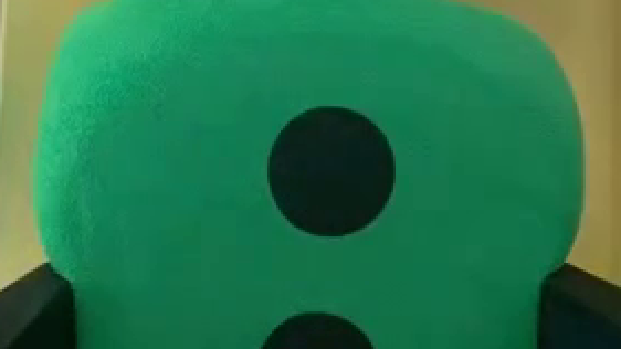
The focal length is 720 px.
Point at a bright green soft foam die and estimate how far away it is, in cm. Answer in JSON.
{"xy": [308, 171], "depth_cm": 9.2}
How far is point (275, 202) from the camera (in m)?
0.092
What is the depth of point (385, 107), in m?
0.092
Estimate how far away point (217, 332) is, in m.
0.093
